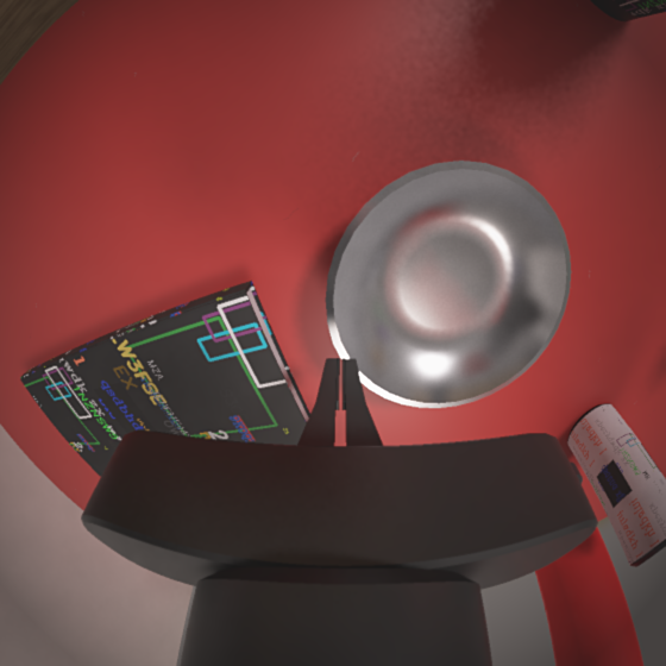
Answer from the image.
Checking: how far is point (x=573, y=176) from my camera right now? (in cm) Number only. 10.4
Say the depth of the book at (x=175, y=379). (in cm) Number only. 15.2
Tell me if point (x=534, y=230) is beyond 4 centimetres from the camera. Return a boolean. True
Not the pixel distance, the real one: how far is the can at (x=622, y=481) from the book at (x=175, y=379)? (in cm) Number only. 30.0
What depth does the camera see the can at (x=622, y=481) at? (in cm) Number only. 12.4
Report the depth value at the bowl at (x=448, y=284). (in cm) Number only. 13.2
